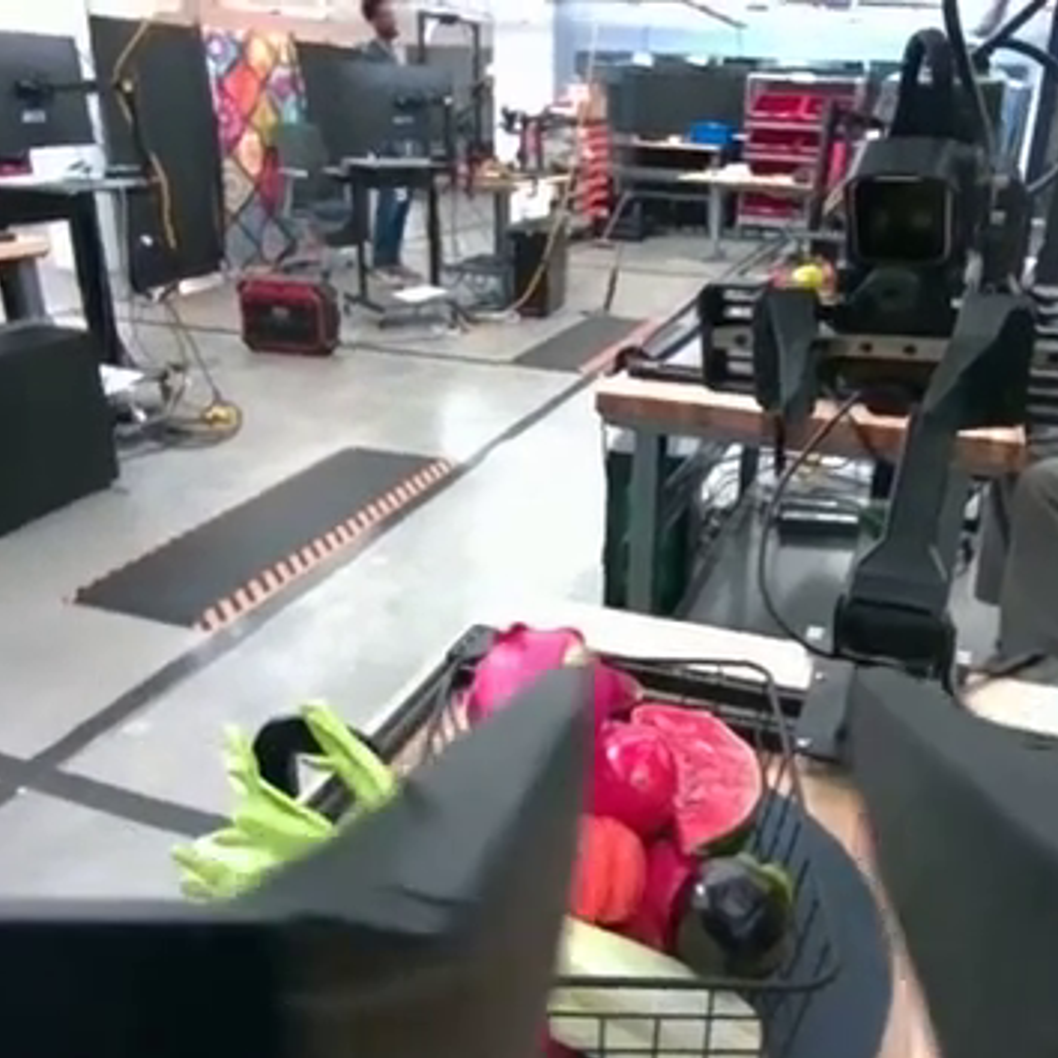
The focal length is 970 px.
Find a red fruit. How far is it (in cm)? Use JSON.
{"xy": [632, 778], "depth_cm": 53.7}
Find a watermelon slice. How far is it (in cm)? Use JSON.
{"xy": [718, 766], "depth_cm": 60.6}
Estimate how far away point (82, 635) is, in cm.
257.7
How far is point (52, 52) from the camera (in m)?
3.577
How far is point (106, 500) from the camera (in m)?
3.409
